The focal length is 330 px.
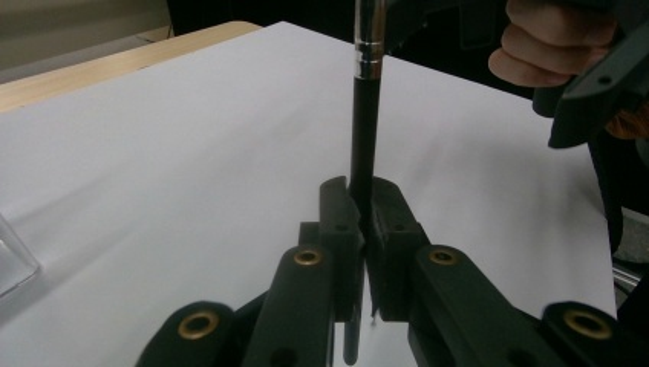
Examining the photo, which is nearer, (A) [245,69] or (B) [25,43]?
(A) [245,69]

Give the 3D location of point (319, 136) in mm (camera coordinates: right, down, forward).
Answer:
(-6, -46, 329)

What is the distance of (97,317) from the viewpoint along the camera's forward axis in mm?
176

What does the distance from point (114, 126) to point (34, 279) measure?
15.8 centimetres

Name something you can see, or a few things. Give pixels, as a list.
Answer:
- shaft (365,144)

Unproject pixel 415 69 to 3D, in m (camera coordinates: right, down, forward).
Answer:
(0.131, -0.165, 0.479)

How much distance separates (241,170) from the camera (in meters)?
0.28

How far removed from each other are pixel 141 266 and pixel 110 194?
0.240 ft

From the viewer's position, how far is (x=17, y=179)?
0.787ft

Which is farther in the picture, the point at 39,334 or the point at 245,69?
the point at 245,69

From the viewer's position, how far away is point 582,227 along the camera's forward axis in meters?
0.28

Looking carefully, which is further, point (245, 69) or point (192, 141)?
point (245, 69)

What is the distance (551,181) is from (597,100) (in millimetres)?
268

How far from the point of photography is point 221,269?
20.7 centimetres

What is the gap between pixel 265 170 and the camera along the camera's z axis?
0.28 meters

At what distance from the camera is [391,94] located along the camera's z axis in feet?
1.36

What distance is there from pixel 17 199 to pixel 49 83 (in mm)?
222

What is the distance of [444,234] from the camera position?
25.1 cm
